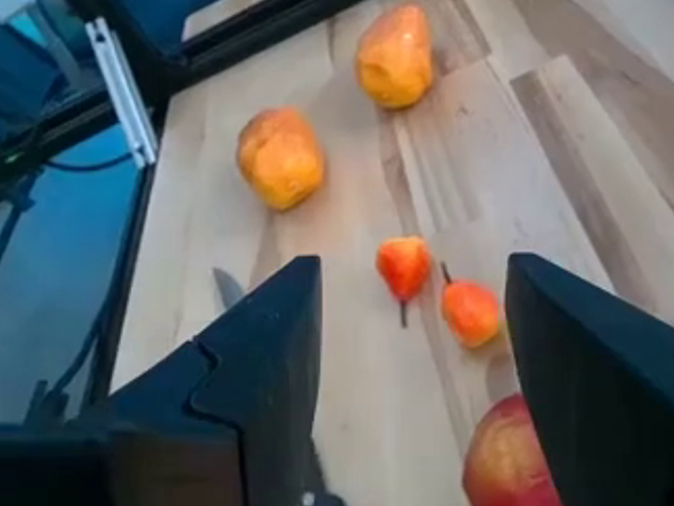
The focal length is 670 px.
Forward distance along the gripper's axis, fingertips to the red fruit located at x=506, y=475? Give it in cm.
About 8.5 centimeters
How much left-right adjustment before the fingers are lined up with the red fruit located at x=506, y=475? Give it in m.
Right by 0.040 meters
